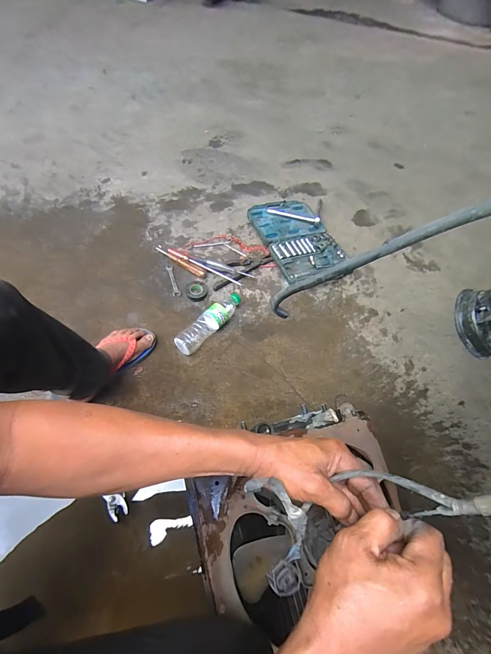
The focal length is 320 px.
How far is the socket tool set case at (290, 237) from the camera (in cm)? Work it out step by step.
Edges: (273, 202), (316, 274)
True size across the view ≈ 29.0 cm
Apparent size = √((316 − 273)² + (274 − 202)²) = 84 px
Depth = focal length × true size ÷ apparent size = 320 × 29.0 ÷ 84 = 110.5 cm
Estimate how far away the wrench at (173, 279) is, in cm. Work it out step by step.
Edges: (168, 265), (177, 296)
True size across the view ≈ 10.2 cm
Apparent size = √((177 − 168)² + (296 − 265)²) = 32 px
Depth = focal length × true size ÷ apparent size = 320 × 10.2 ÷ 32 = 102.0 cm
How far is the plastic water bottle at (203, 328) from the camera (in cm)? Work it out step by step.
Edges: (178, 350), (239, 296)
True size across the view ≈ 22.4 cm
Apparent size = √((239 − 178)² + (350 − 296)²) = 81 px
Depth = focal length × true size ÷ apparent size = 320 × 22.4 ÷ 81 = 88.5 cm
